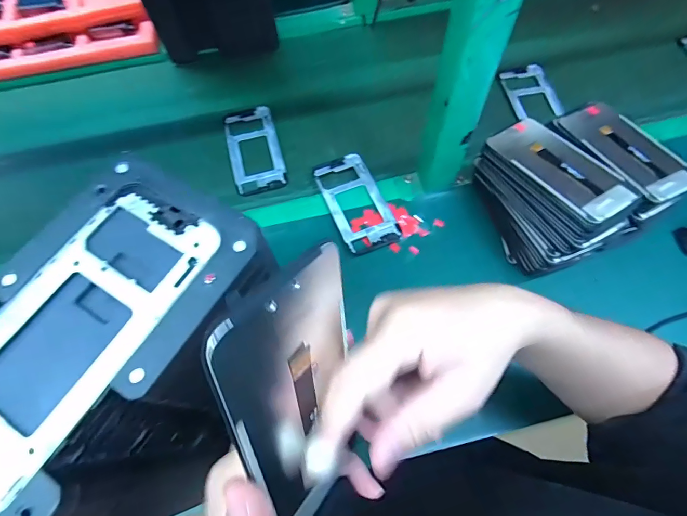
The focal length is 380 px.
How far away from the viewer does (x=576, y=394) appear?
1.046 ft

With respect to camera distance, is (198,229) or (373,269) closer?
(198,229)

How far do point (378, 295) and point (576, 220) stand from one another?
23.0 centimetres

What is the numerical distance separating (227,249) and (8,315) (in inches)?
4.47

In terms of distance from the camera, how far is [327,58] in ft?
2.264

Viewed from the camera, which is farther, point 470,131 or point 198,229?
point 470,131

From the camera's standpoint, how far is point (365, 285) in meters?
0.477

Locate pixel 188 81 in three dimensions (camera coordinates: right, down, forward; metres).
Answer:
(-0.276, -0.314, 0.682)

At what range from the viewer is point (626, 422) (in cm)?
30.5

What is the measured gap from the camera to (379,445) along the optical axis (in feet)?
0.617

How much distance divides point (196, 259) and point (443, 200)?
1.282 ft

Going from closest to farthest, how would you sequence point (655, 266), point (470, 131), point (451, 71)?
point (451, 71)
point (470, 131)
point (655, 266)

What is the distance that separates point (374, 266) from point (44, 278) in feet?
1.144

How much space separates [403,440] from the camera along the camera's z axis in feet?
0.623

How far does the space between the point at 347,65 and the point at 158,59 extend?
330 mm

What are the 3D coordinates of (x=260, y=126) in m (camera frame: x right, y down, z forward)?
(-0.133, -0.209, 0.606)

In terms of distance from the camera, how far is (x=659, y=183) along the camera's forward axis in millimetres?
426

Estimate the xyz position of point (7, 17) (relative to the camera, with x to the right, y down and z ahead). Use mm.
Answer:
(-571, -408, 648)

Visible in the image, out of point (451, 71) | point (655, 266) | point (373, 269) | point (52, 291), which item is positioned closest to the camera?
point (52, 291)

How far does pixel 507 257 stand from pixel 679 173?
20.4 cm

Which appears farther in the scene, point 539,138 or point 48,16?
point 48,16

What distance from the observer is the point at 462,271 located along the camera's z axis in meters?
0.484

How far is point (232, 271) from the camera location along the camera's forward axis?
19.8 centimetres
